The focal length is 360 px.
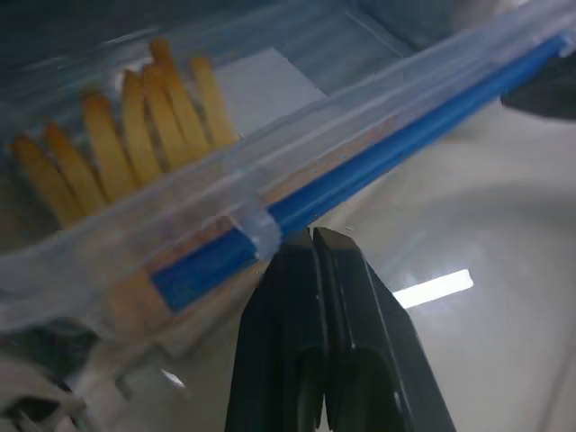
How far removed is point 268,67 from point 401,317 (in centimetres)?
14.3

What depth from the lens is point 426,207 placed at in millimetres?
180

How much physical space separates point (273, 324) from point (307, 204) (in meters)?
0.03

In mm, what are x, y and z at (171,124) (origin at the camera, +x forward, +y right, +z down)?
(125, -41, -33)

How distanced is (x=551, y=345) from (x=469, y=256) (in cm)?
4.5

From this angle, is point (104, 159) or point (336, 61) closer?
point (104, 159)

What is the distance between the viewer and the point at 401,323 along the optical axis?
6.4 centimetres

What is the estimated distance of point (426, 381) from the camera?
5.6cm

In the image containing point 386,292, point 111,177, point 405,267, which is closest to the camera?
point 386,292

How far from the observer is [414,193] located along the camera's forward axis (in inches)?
7.27

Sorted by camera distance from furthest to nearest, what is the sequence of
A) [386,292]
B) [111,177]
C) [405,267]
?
[405,267] > [111,177] > [386,292]

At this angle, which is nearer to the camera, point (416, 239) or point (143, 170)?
point (143, 170)

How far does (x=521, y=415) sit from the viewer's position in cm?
12.5

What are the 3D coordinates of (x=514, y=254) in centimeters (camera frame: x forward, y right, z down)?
(16.3, 10.5, 1.7)

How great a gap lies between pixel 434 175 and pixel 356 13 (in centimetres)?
10.8

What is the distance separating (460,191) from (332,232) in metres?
0.13

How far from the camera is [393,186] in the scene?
187mm

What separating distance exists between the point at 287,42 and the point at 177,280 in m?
0.15

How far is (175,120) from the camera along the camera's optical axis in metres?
0.12

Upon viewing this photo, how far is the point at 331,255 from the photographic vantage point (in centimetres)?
7.3

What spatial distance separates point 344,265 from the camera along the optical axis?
0.235 ft

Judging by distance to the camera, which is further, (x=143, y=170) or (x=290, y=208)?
(x=143, y=170)

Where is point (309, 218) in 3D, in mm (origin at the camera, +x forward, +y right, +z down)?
(85, 5, 0)
